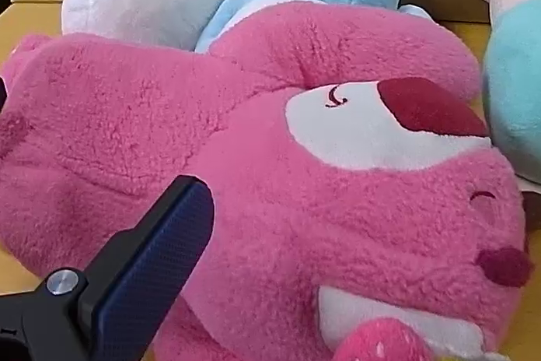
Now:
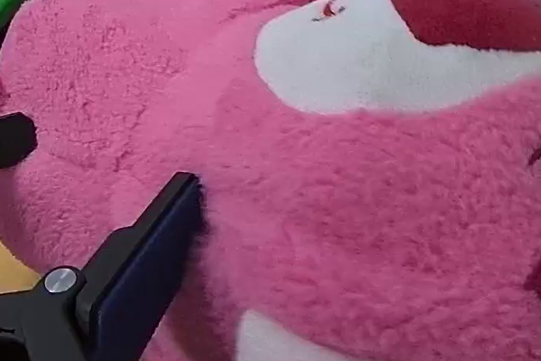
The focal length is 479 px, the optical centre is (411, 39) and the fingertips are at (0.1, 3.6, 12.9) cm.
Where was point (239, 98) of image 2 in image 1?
[285, 153]
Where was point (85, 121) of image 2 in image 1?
[133, 160]
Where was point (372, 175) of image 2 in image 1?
[390, 205]
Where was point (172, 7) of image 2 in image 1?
[197, 76]
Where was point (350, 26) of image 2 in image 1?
[355, 112]
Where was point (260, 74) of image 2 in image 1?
[297, 139]
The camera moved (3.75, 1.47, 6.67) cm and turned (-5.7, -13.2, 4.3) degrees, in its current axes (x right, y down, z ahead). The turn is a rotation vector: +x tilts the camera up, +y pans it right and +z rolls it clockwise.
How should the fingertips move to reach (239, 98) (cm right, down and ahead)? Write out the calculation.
Match in image 1: (285, 153)
Lens distortion: small
With the camera's turn undone = (285, 153) rotated by (5.7, 13.2, -4.3) degrees = (406, 105)
Shift in x = 406 - 239 = 167 px
Pixels from centre = 406 - 411 = -5 px
Depth = (focal length * move right - pixels from centre * move ahead) / shift = (479 * 3.75 - (-5) * 6.67) / 167 = (1796.25 - (-33.35)) / 167 = 1829.6 / 167 = 11.0 cm
Right of the camera: about -4.2 cm
Down from the camera: about 1.4 cm
Offset = (right, down, depth) - fingertips = (-4.2, 1.4, 11.0) - (0.1, 3.6, 12.9) = (-4.3, -2.2, -1.9) cm
Is that point where the fingertips would close? no
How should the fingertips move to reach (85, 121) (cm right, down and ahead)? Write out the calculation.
Match in image 1: (133, 160)
Lens distortion: too large to triangulate
Depth by eye: about 12.9 cm
Right of the camera: about -10.7 cm
Down from the camera: about 2.7 cm
Offset = (right, down, depth) - fingertips = (-10.7, 2.7, 12.9) - (0.1, 3.6, 12.9) = (-10.8, -0.9, 0.0) cm
Is that point where the fingertips would close? no
